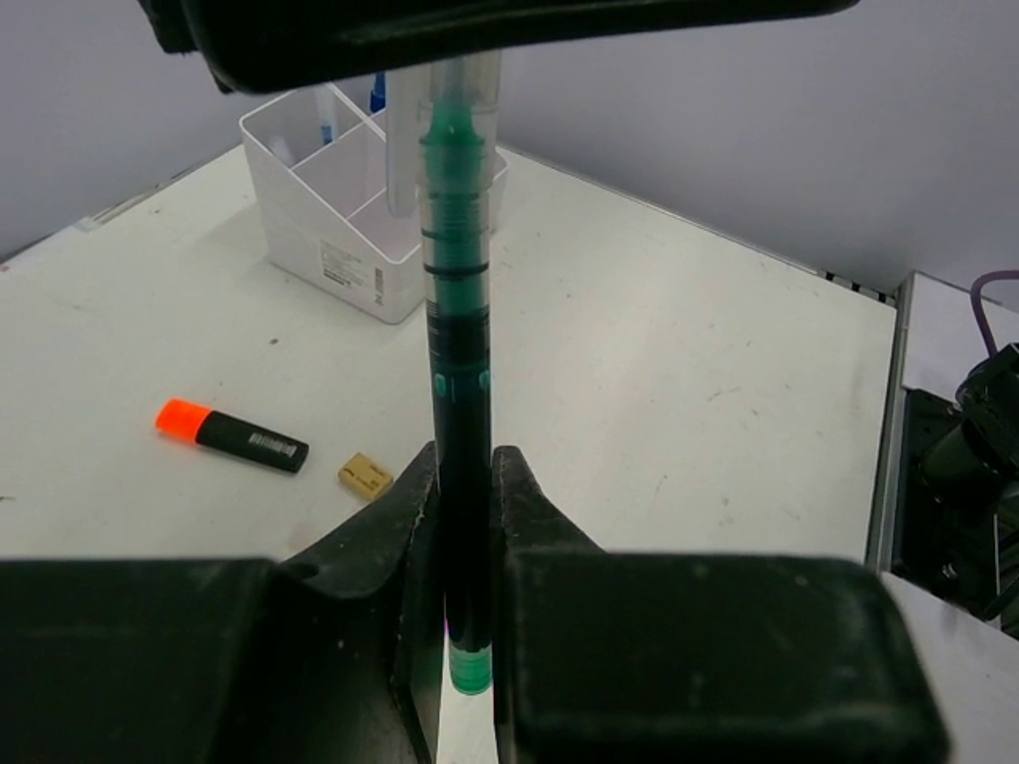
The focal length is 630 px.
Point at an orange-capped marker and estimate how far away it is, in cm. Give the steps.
Position in the image: (193, 422)
Edges: (160, 412), (302, 459)
Apparent span = √((302 − 160)² + (459 − 412)²) = 150 px
Actual span ≈ 10.7 cm
Distance = focal length × actual span / apparent span = 630 × 10.7 / 150 = 44.9 cm
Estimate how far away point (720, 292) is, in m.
0.63
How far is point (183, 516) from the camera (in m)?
0.41
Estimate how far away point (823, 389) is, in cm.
56.3
